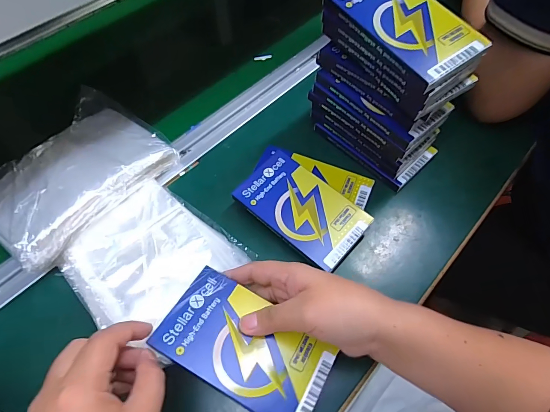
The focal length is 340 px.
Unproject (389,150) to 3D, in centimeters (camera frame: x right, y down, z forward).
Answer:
(12.6, -5.9, 36.7)

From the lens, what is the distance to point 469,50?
0.286m

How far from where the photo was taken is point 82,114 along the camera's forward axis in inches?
16.45

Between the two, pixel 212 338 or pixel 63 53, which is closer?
pixel 212 338

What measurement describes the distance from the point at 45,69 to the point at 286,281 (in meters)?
0.482

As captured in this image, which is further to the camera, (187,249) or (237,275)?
(187,249)

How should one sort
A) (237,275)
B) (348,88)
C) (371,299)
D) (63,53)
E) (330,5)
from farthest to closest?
(63,53) → (348,88) → (330,5) → (237,275) → (371,299)

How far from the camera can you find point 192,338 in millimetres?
258

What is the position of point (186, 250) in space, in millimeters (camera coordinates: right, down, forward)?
(-89, 47, 342)

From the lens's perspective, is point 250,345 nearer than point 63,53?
Yes

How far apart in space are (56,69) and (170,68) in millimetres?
314

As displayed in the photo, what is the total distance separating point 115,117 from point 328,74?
0.256 meters

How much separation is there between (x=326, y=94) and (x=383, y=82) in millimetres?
76

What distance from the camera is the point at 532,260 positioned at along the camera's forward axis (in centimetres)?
51.3

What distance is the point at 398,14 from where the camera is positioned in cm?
30.5

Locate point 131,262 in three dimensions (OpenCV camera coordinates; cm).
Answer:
(-14.0, 5.7, 33.2)

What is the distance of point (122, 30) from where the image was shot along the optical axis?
583mm

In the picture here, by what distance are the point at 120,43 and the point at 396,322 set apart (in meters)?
0.614

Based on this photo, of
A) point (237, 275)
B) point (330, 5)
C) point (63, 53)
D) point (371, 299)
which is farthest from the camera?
point (63, 53)

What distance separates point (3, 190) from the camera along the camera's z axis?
34.6 centimetres

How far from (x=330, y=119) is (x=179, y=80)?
56.2 cm

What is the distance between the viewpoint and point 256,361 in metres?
0.254

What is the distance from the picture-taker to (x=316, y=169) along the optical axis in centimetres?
39.4
